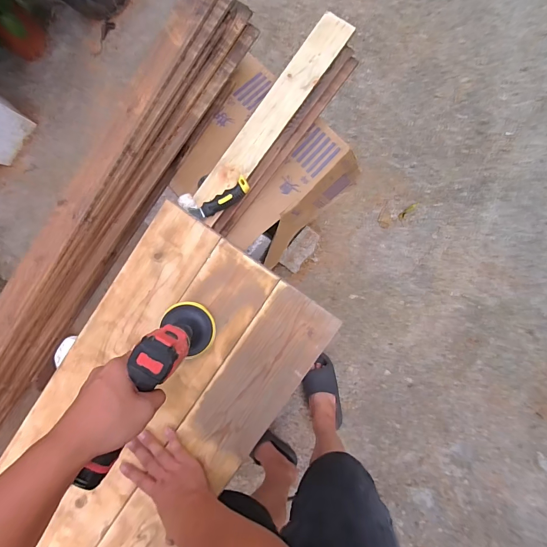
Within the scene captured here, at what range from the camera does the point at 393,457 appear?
1.153 meters

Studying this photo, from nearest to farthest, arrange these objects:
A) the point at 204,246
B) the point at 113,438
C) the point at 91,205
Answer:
the point at 113,438 < the point at 204,246 < the point at 91,205

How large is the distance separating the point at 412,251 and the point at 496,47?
0.810m

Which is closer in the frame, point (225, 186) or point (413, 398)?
point (225, 186)

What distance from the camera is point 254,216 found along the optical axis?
2.677ft

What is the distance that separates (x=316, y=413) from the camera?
116.4 cm

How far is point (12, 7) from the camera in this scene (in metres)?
1.406

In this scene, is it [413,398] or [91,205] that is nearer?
[91,205]

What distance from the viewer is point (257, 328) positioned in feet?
1.838

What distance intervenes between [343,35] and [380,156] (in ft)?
2.145

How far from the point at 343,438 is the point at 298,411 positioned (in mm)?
184

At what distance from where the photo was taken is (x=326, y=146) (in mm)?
778

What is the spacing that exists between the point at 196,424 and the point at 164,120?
1.956ft

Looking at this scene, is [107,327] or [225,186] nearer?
[107,327]

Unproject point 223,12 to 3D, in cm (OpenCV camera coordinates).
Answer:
(-10.0, -52.9, 66.4)

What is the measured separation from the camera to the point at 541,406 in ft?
3.769

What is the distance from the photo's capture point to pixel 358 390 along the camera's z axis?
48.53 inches

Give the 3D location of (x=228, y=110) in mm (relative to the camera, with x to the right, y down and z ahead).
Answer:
(-109, -402, 815)

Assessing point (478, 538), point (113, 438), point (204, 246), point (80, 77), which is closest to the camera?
point (113, 438)

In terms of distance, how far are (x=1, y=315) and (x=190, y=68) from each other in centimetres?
64.6

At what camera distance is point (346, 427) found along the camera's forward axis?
1205mm

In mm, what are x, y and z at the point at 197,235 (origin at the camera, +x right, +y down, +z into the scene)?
(-130, -66, 580)

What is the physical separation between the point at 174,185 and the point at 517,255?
1133mm
